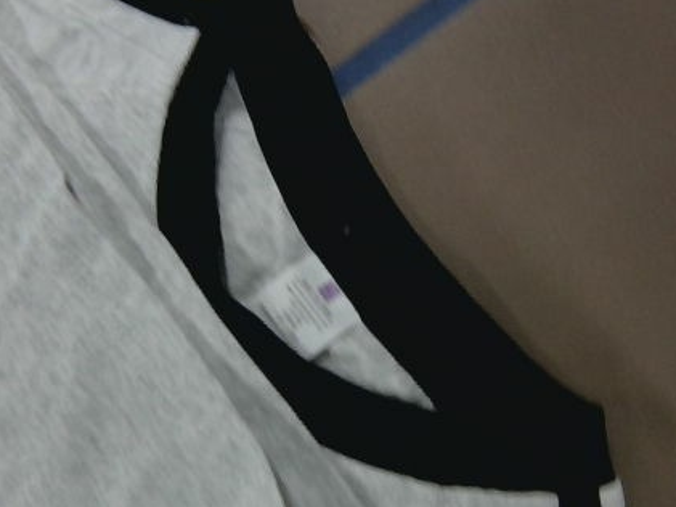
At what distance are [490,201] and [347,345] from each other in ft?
0.196

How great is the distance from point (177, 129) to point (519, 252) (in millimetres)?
112

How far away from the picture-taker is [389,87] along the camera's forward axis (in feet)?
0.745

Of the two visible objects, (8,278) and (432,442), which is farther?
(8,278)

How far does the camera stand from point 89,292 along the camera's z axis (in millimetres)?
234

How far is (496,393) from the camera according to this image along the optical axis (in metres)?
0.207

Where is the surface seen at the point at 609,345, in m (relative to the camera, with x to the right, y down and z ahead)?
(0.076, 0.026, 0.206)

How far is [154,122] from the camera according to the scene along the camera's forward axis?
9.37 inches

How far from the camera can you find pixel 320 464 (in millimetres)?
213

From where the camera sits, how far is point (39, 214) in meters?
0.241

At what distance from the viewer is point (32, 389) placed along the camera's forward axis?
0.763 ft

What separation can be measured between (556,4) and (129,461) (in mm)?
187

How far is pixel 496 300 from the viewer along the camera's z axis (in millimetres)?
213

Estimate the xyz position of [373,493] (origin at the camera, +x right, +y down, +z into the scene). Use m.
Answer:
(0.010, 0.068, 0.209)

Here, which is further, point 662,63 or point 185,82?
point 185,82

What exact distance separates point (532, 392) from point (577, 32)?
106 millimetres

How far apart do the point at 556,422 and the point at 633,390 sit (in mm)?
24

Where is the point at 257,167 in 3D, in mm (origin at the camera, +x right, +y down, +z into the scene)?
(-25, -27, 231)

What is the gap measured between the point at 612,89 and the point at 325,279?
0.331ft

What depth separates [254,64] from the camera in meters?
0.234
